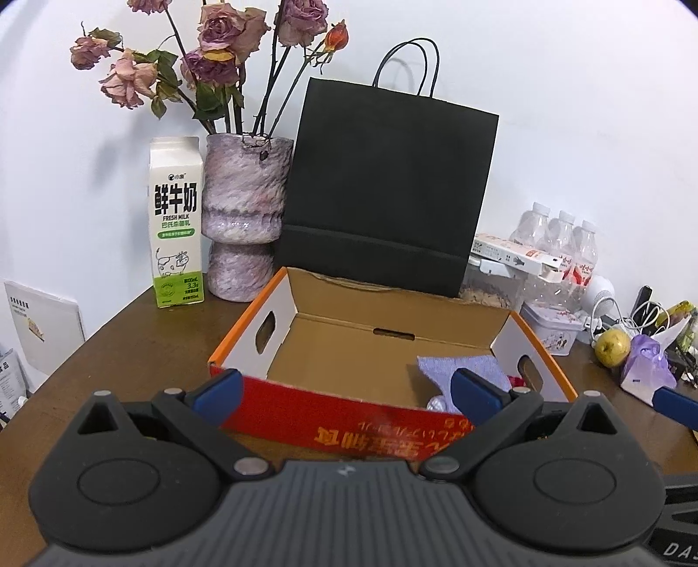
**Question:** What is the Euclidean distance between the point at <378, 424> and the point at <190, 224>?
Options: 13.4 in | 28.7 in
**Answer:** 13.4 in

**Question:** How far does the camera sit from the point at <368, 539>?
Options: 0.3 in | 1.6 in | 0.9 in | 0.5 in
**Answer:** 1.6 in

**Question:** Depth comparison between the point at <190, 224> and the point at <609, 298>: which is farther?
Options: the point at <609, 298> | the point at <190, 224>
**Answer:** the point at <609, 298>

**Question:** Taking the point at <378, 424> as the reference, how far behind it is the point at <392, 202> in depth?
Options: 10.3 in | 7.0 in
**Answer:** 7.0 in

